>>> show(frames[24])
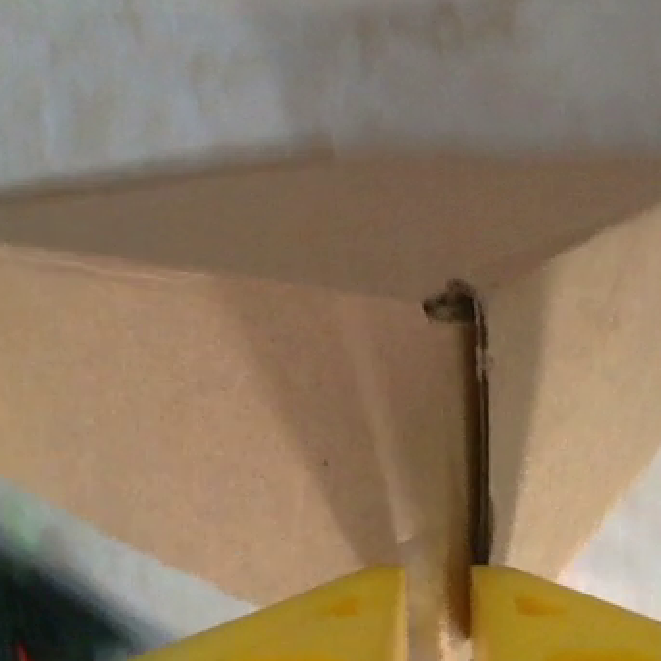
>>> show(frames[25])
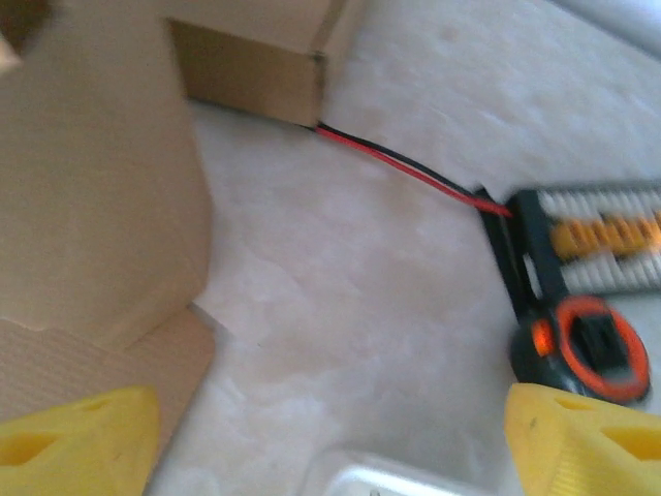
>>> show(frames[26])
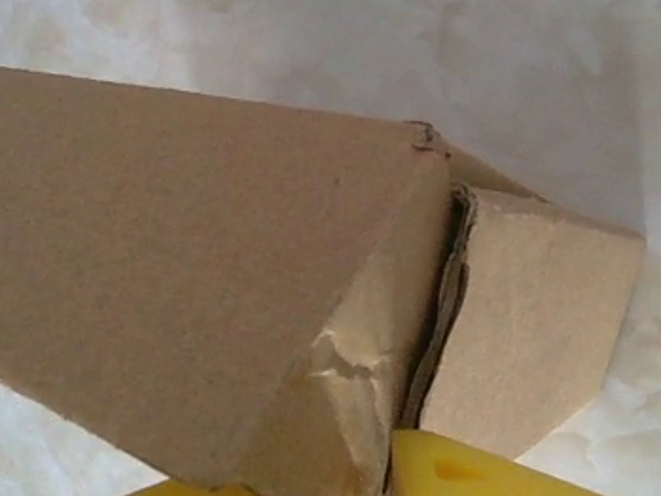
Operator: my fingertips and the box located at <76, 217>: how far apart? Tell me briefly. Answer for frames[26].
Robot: About 4.8 centimetres.
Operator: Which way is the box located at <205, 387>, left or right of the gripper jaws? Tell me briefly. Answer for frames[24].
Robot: It's left for the box located at <205, 387>.
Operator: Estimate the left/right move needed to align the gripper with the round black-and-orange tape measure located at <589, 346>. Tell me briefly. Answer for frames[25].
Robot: Approximately 11.5 centimetres right.
